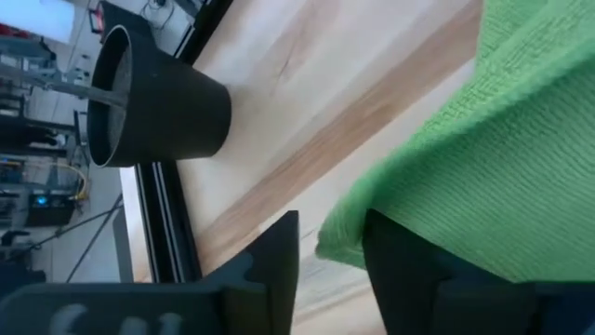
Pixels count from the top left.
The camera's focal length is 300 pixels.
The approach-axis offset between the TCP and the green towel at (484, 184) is 26 mm.
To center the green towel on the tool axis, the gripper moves 72 mm to the right and 4 mm up.
